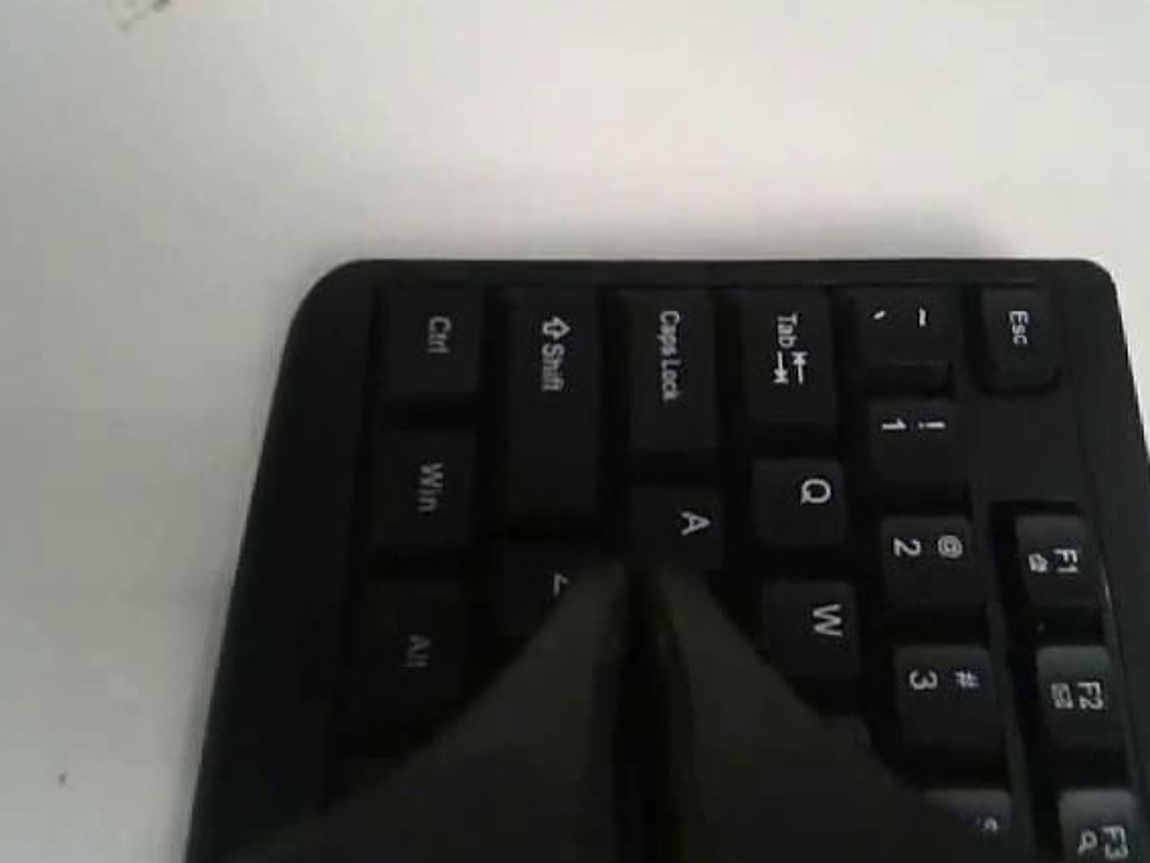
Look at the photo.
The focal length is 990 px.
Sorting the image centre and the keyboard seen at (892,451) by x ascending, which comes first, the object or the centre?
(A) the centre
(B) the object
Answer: A
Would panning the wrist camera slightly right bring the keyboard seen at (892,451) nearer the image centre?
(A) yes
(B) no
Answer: A
